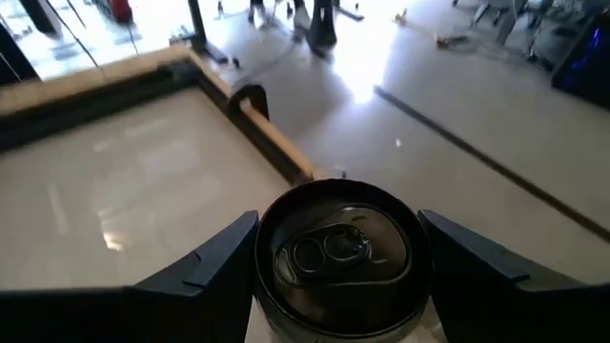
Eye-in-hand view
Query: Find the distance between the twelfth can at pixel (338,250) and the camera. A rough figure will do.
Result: 9 cm.
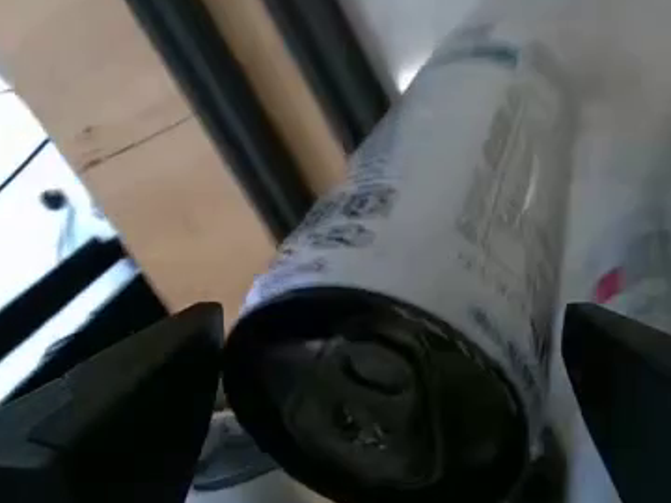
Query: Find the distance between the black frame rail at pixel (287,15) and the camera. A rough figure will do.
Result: 23 cm.
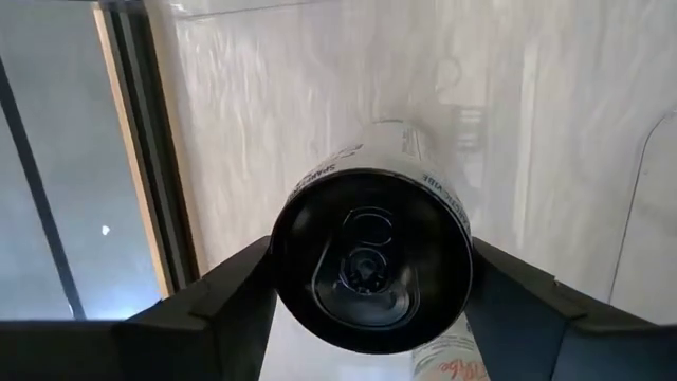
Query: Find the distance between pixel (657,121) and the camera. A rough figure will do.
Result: 20 cm.
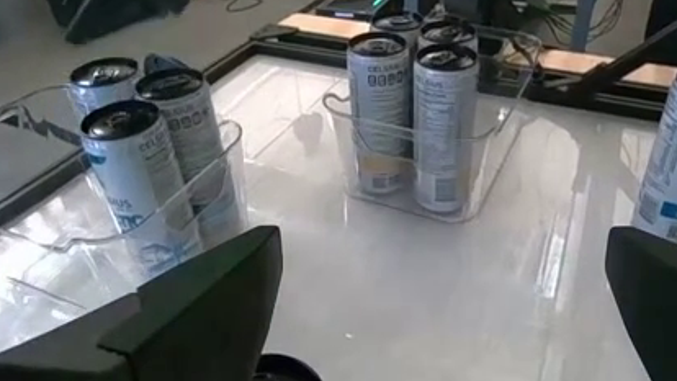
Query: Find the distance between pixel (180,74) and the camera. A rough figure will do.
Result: 46 cm.
